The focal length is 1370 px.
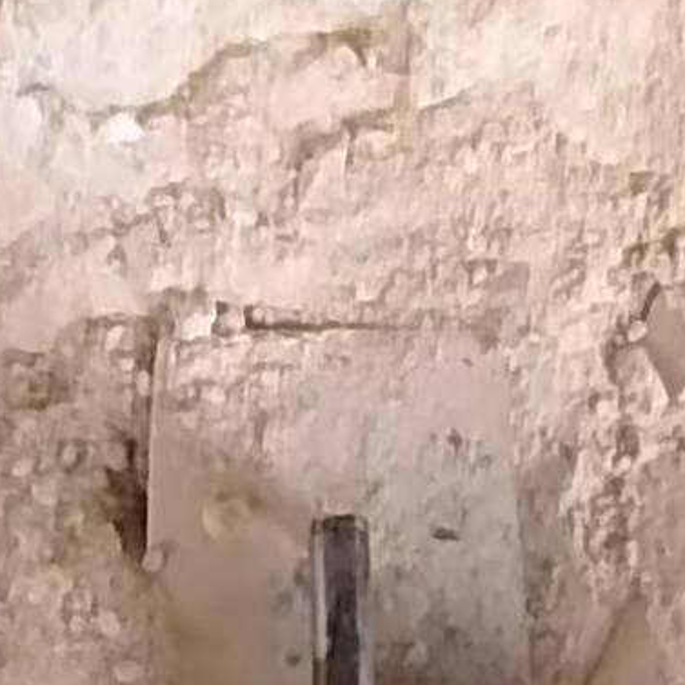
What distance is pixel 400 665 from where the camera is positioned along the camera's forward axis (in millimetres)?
597

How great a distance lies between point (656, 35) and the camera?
0.641 meters

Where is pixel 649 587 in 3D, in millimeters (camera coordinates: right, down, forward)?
(142, 114, 631)

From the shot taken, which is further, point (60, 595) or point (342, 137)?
point (342, 137)

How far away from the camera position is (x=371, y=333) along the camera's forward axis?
653mm

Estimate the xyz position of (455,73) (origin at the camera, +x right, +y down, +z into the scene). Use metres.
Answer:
(0.051, -0.123, 0.629)

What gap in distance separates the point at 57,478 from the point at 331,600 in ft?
0.480

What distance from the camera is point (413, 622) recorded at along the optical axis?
0.605 metres

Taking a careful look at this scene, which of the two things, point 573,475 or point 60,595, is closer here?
point 60,595

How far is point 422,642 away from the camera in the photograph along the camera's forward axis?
601 mm

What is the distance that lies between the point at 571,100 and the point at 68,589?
12.66 inches

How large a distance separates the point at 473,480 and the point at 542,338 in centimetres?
7.5

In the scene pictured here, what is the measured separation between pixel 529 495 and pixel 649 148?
18.1 cm

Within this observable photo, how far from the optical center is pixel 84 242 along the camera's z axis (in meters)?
0.631

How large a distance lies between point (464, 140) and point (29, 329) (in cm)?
22.1

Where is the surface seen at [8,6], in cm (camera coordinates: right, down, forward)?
(-13.5, -13.6, 56.3)

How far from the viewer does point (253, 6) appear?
0.616 metres

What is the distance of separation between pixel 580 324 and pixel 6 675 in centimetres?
30.8

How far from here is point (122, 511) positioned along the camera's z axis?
62.8cm

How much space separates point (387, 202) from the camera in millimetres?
648
